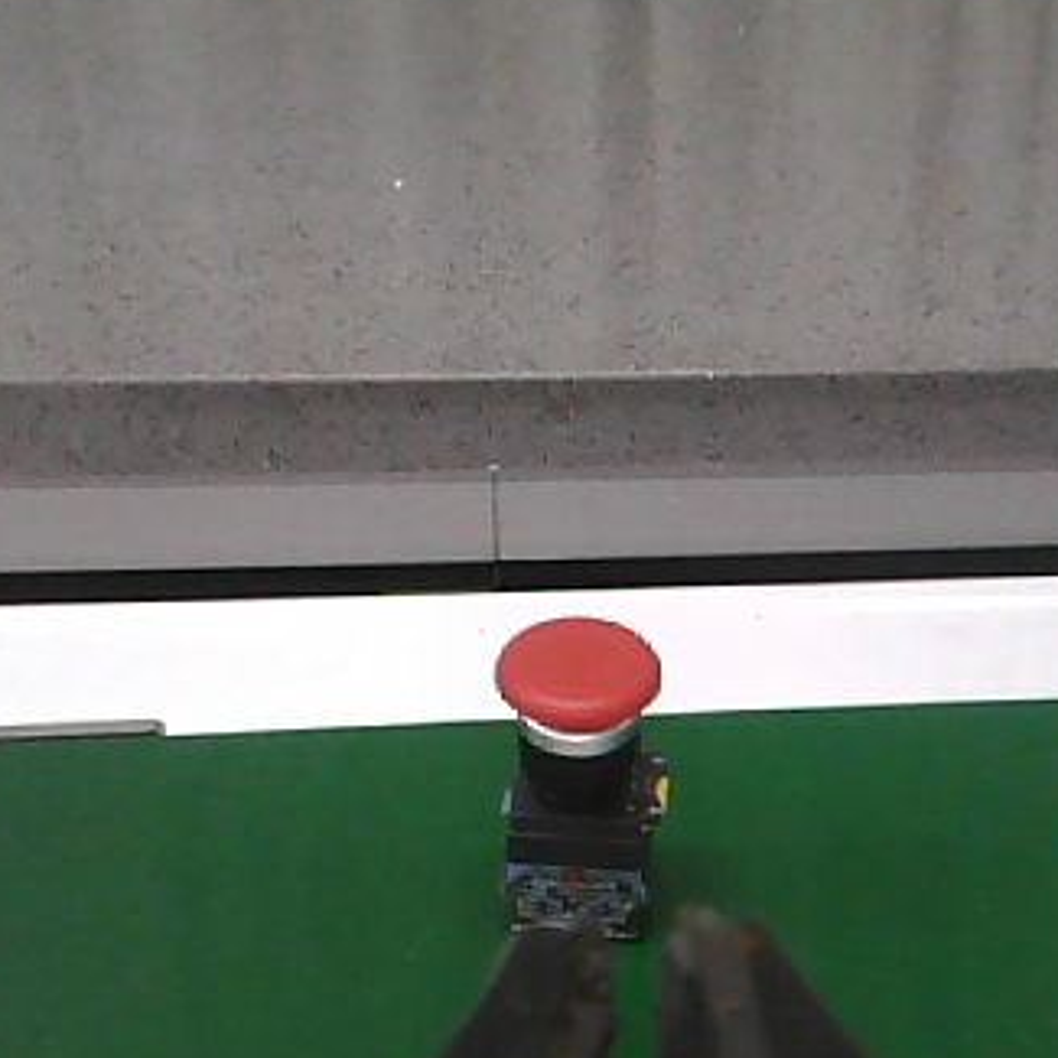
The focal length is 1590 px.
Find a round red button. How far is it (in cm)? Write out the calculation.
Location: (574, 675)
Edges: (496, 677), (659, 677)
Apparent size = 659 − 496 = 163 px
Actual size ≈ 3.7 cm
Depth = focal length × actual size / apparent size = 1590 × 3.7 / 163 = 36.1 cm
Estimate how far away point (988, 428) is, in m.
0.60
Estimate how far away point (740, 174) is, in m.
0.74
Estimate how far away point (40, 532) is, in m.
0.61
